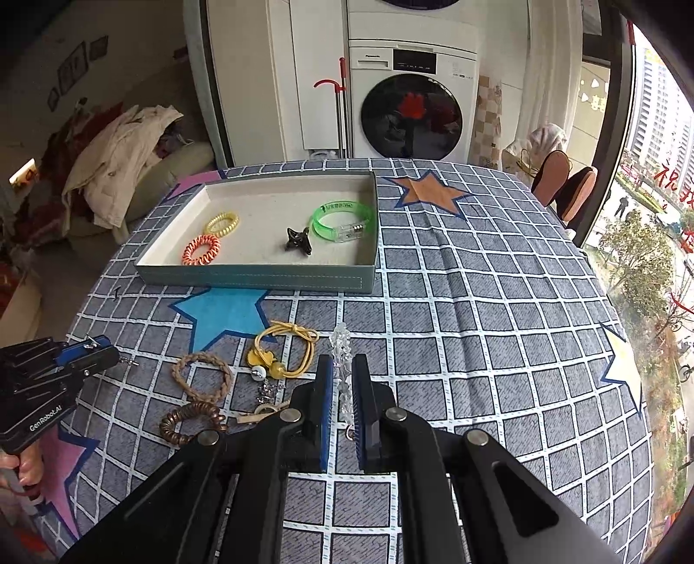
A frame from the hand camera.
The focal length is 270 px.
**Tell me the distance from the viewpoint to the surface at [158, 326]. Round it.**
About 24 centimeters.

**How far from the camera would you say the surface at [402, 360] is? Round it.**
About 21 centimeters.

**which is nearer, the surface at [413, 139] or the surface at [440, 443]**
The surface at [440, 443].

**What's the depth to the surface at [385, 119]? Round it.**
About 105 centimeters.

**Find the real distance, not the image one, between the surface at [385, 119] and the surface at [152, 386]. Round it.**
About 131 centimeters.

